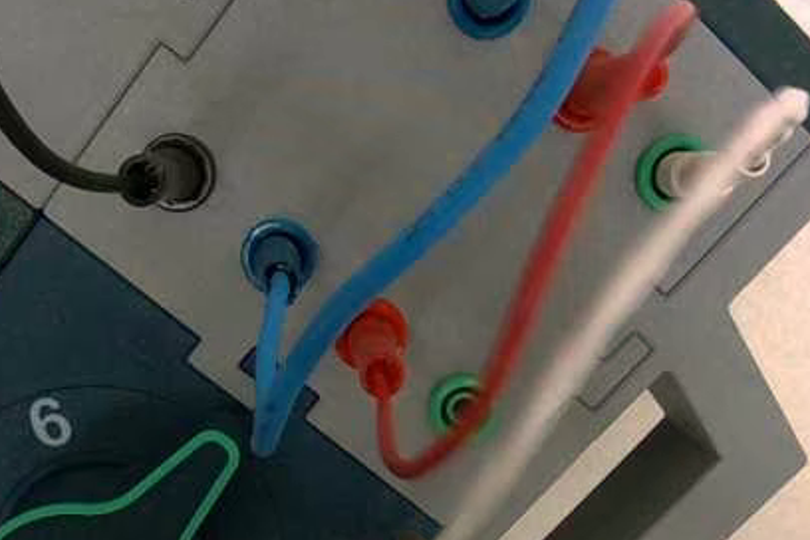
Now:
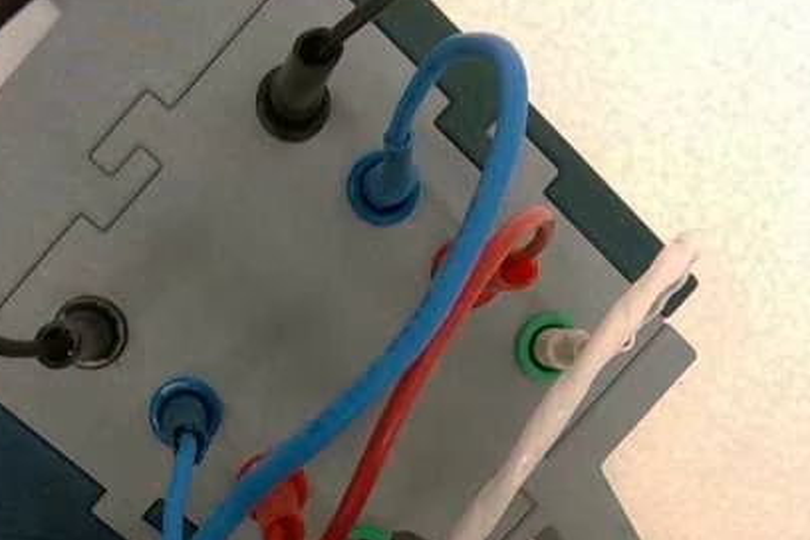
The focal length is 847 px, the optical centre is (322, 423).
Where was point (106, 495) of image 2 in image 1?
[200, 344]
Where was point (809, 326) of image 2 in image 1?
out of view
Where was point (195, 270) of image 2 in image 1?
[283, 100]
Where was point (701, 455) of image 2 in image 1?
out of view
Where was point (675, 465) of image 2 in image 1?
[809, 313]
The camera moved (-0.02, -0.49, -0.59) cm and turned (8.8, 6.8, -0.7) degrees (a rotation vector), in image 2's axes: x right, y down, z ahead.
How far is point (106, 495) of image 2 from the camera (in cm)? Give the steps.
Same point in image 1: (200, 344)
Lens distortion: small
Corrected for the turn = (200, 344) rotated by (-8.8, -6.8, 0.7) degrees = (96, 472)
Parallax in y = 472 - 495 = -23 px
Pixels from centre = 472 - 423 = 49 px
Depth = (focal length * move down - pixels from centre * move ahead) / parallax = (847 * (-0.49) - 49 * (-0.59)) / (-23) = (-415.03 - (-28.91)) / (-23) = -386.12 / (-23) = 16.8 cm
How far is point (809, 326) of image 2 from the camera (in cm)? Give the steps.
Same point in image 1: out of view, so can't triangulate
Depth: about 26.5 cm
